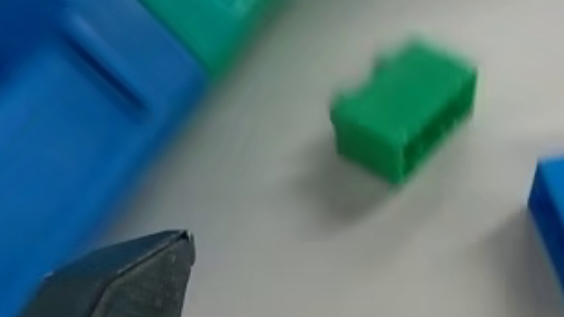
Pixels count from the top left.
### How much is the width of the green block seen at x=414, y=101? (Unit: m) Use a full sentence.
Side to side, the width of the green block seen at x=414, y=101 is about 0.023 m.

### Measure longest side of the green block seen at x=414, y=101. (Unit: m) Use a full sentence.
In real life, the green block seen at x=414, y=101 is about 0.036 m long.

